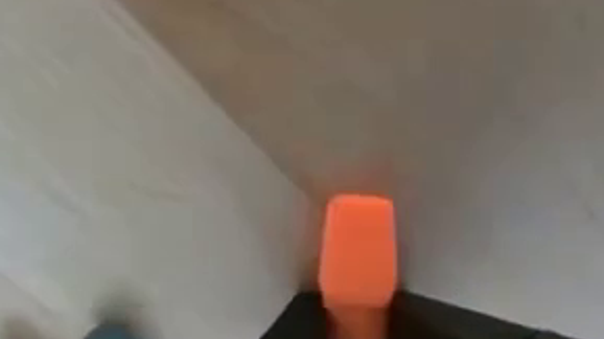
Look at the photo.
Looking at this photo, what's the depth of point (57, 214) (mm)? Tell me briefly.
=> Point (57, 214) is at a depth of 99 mm.
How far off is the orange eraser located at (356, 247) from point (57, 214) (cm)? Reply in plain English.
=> Straight-line distance, point (57, 214) to the orange eraser located at (356, 247): 4.4 cm.
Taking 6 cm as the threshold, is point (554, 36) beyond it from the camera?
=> yes
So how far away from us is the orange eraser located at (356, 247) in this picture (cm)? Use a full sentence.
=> Seen from the camera, the orange eraser located at (356, 247) lies at a depth of 9.6 cm.
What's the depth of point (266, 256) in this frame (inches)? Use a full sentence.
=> Seen from the camera, point (266, 256) lies at a depth of 4.1 in.
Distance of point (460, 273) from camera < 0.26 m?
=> yes
